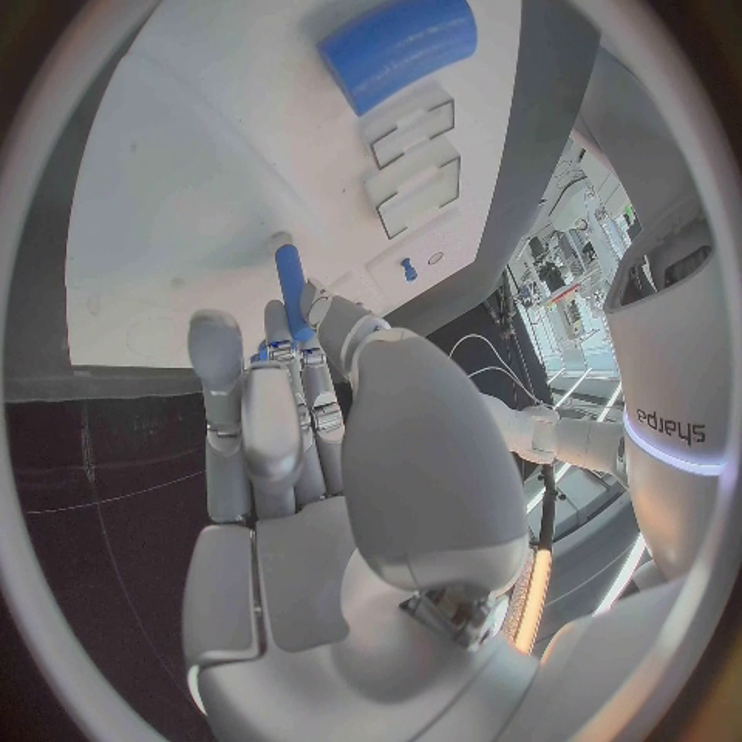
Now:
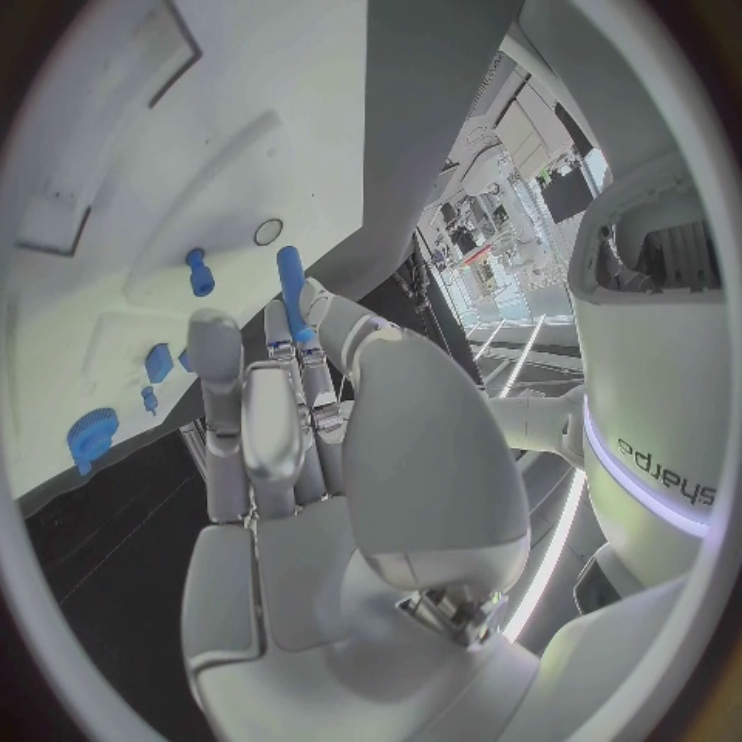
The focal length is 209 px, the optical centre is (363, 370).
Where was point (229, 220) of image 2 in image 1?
[419, 247]
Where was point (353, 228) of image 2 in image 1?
[467, 261]
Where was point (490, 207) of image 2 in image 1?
[579, 244]
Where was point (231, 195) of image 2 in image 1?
[425, 237]
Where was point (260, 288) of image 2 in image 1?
[410, 289]
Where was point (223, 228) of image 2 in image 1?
[415, 250]
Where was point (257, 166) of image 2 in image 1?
[439, 226]
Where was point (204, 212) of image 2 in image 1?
[413, 241]
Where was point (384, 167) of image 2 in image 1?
[490, 227]
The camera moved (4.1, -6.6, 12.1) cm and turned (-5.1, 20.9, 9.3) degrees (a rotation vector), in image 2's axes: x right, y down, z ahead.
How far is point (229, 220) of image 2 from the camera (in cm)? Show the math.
Same point in image 1: (419, 247)
Lens distortion: too large to triangulate
Depth by eye ≈ 9.4 cm
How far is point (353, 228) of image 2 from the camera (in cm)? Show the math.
Same point in image 1: (467, 261)
Lens distortion: too large to triangulate
Depth by eye ≈ 21.6 cm
